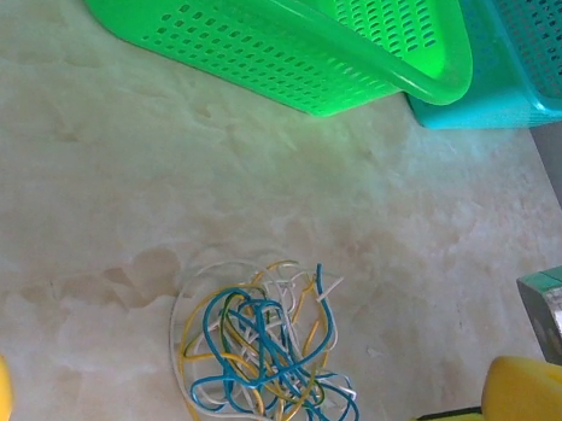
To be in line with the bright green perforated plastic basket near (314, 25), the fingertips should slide 3.0 cm to the right.
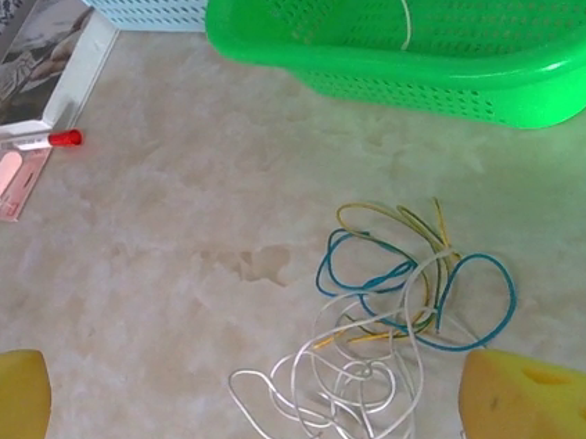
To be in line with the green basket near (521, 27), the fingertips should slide 16.8 cm to the right.
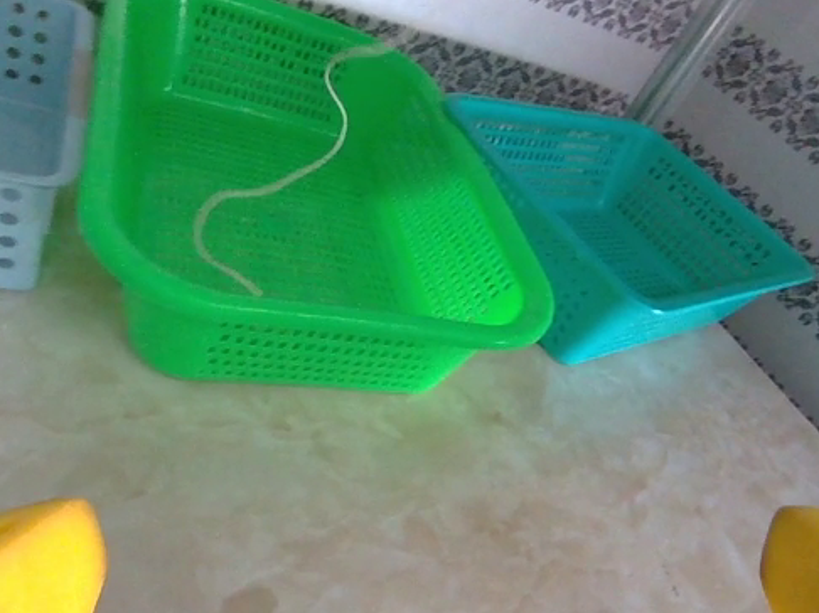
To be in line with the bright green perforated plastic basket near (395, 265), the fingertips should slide 2.9 cm to the left.
